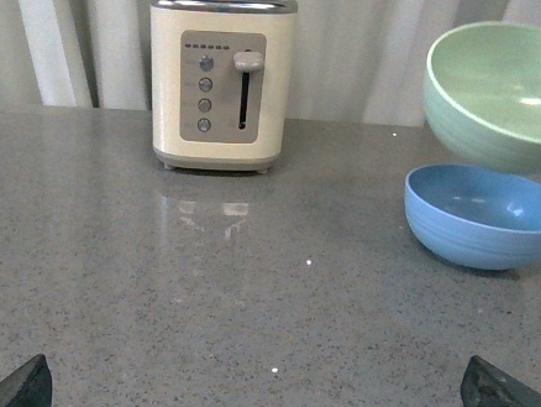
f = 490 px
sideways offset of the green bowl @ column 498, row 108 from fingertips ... right 23.5 centimetres
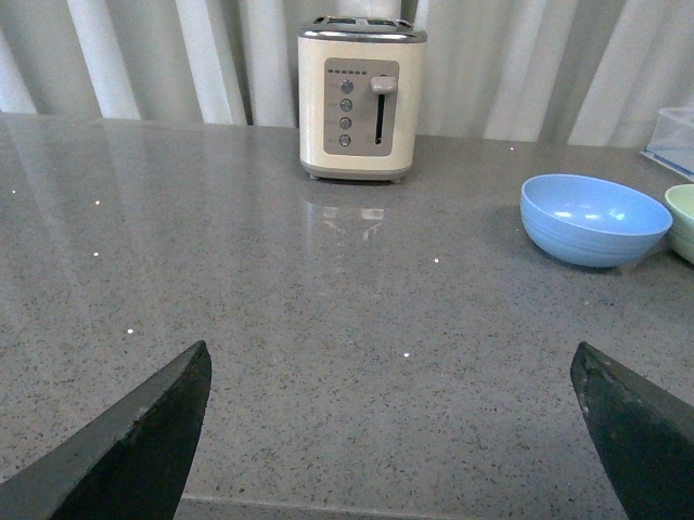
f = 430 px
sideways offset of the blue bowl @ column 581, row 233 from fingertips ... right 19.4 centimetres
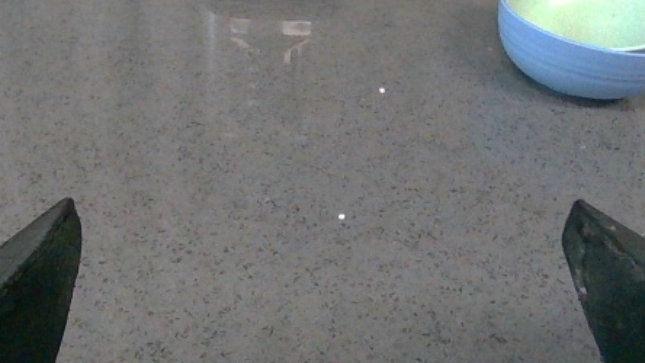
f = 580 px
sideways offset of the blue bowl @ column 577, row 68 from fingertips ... right 19.9 centimetres
